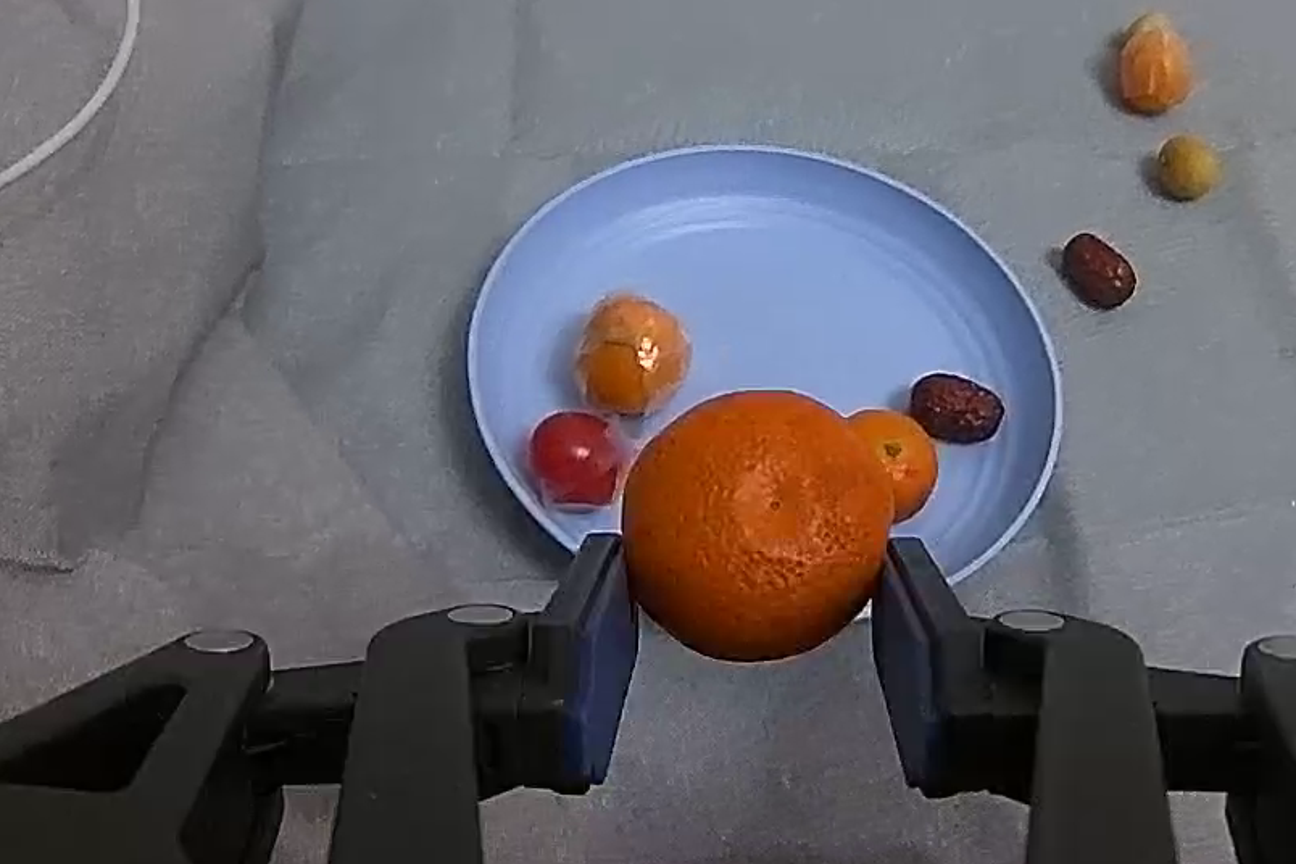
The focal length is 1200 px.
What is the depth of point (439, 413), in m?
0.39
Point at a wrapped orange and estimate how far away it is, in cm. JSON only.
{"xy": [1153, 65], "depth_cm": 54.1}
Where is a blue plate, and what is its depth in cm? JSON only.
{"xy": [782, 239], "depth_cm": 45.9}
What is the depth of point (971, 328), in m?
0.44
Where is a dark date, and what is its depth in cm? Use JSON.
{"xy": [955, 408], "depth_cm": 40.2}
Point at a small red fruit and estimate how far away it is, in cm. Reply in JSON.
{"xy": [576, 456], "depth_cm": 36.0}
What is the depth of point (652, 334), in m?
0.39
